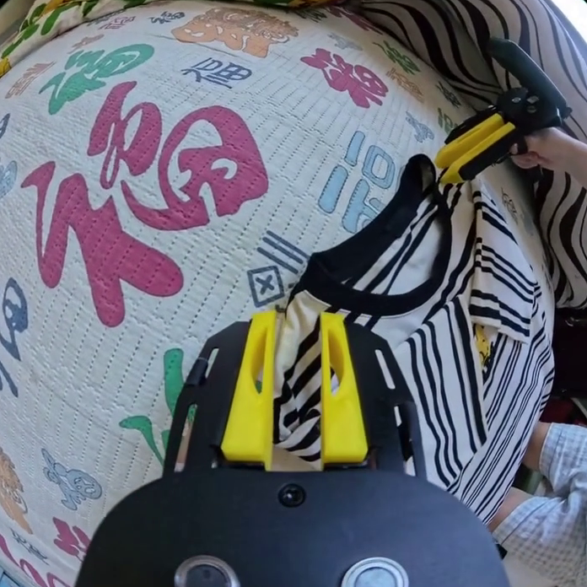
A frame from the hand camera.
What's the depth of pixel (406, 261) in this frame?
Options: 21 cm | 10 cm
21 cm
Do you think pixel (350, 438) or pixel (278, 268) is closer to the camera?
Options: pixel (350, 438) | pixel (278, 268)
pixel (350, 438)
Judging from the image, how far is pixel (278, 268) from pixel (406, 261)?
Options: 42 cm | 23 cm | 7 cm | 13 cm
13 cm
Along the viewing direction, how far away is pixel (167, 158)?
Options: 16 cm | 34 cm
16 cm
